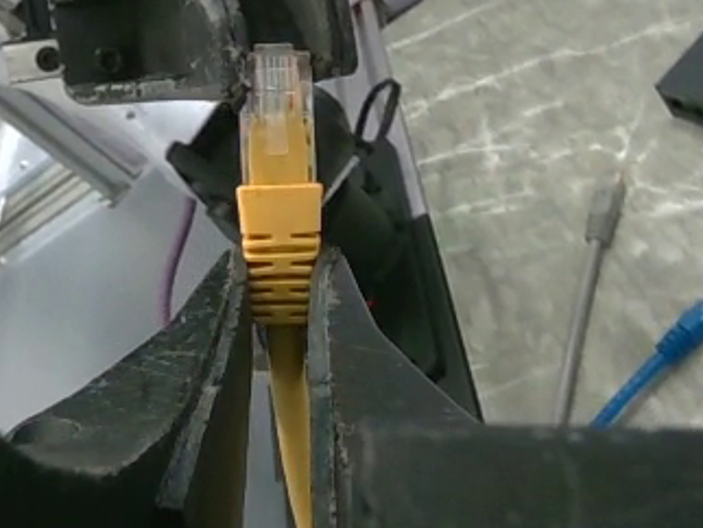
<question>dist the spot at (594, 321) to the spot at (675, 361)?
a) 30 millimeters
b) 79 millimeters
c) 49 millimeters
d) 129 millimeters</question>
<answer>c) 49 millimeters</answer>
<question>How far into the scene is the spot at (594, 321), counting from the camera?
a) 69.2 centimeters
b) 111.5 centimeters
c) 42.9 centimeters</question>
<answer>c) 42.9 centimeters</answer>
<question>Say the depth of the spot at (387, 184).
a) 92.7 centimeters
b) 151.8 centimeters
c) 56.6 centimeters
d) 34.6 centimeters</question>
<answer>c) 56.6 centimeters</answer>
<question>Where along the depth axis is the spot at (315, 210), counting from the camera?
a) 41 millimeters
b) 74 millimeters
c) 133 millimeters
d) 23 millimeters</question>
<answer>c) 133 millimeters</answer>
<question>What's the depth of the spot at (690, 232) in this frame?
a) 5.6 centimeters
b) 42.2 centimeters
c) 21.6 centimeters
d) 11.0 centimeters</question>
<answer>b) 42.2 centimeters</answer>
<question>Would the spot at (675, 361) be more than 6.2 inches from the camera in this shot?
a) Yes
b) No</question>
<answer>a) Yes</answer>
